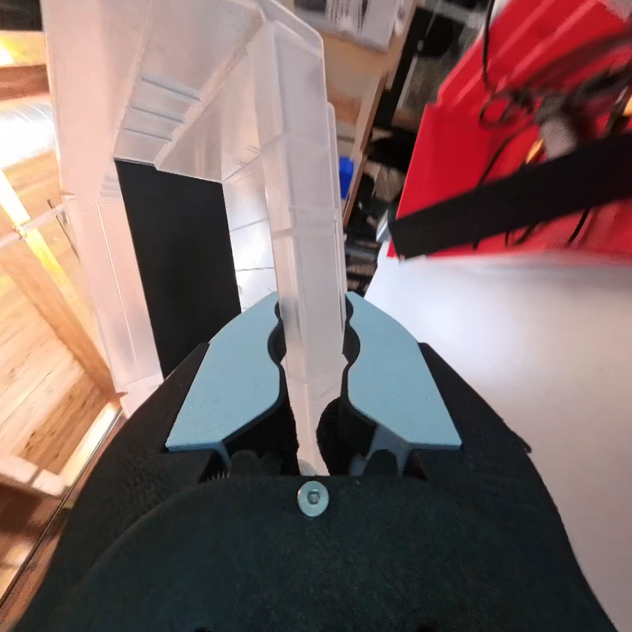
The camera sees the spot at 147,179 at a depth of one hundred seventy-five millimetres.
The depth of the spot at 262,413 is sixty-nine millimetres.
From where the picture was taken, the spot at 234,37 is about ninety-seven millimetres away.
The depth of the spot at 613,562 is one hundred sixty-seven millimetres.
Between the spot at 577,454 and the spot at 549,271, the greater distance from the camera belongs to the spot at 549,271.
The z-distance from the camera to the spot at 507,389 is two hundred sixty-nine millimetres.
